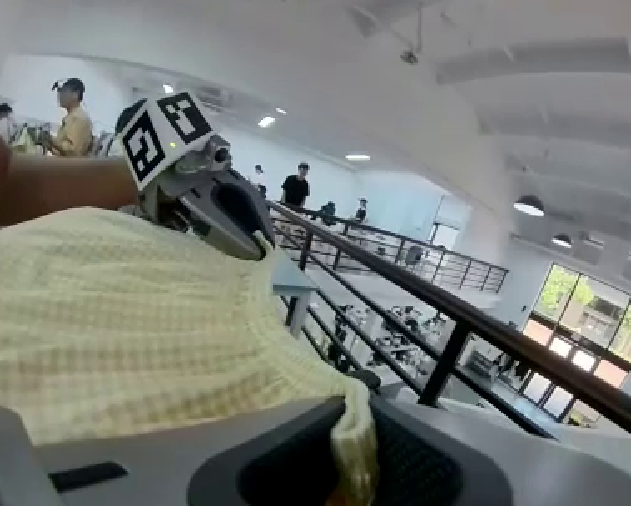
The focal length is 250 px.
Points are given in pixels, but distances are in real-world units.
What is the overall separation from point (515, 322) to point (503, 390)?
3.135 m

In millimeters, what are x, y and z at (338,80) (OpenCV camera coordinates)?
(252, -2457, 3243)

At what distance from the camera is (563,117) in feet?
8.536

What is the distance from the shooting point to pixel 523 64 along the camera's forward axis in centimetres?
219.1

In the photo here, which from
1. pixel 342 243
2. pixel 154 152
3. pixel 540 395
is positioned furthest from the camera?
pixel 540 395

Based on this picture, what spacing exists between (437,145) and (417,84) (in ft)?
3.840

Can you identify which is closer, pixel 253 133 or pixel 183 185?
pixel 183 185

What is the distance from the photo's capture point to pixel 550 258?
549.6 centimetres

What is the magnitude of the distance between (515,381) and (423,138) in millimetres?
9414

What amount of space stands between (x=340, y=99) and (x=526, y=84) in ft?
9.107

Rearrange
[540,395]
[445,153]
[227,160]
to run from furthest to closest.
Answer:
[540,395], [445,153], [227,160]

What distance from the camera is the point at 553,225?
4.991 m

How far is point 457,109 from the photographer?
3858mm

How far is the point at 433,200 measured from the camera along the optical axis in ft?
18.848

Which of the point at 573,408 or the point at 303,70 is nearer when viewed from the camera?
the point at 303,70

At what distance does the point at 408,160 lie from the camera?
4250 mm

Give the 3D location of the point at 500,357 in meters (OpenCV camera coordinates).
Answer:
(7.099, 4.030, 7.600)

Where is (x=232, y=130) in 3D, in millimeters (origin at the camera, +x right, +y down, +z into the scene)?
(-2413, -3448, 6843)

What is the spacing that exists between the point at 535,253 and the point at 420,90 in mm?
5969

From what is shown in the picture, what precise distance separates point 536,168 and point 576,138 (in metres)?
1.717

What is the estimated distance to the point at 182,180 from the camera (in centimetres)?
25.8

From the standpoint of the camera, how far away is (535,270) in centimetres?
579.5

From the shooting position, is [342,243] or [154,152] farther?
[342,243]
